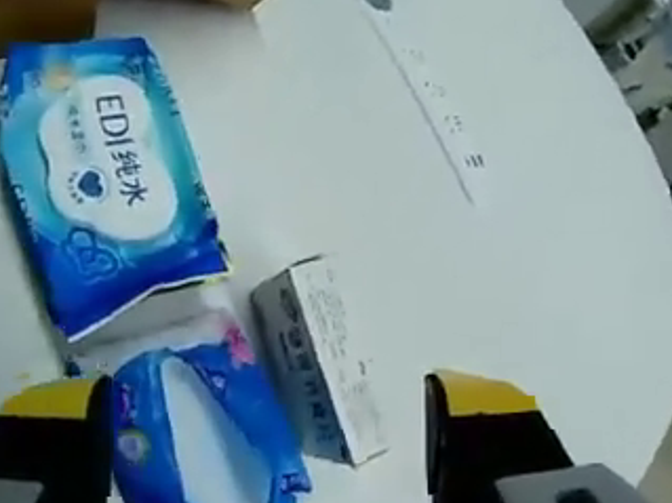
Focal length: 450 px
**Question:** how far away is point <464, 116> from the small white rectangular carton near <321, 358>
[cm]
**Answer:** 32.1 cm

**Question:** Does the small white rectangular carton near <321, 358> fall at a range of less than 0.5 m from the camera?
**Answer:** yes

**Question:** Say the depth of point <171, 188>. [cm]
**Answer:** 24.1 cm

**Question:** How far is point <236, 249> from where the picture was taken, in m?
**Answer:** 0.290 m

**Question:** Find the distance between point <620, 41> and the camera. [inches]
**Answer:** 93.5 in

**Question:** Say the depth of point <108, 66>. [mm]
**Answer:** 240 mm

